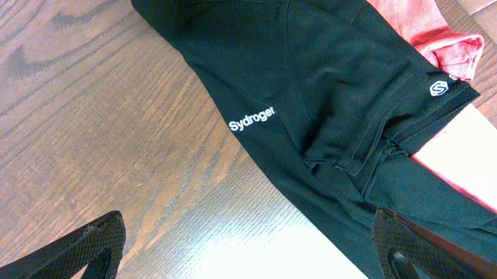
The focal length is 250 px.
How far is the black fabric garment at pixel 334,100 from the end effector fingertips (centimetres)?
23.5 centimeters

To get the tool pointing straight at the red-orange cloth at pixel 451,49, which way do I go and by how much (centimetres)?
23.5 centimeters to the right and 4.6 centimeters up

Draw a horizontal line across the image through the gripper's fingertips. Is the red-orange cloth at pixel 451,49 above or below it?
above

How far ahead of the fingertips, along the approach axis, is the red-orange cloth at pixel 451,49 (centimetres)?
23.5 centimeters

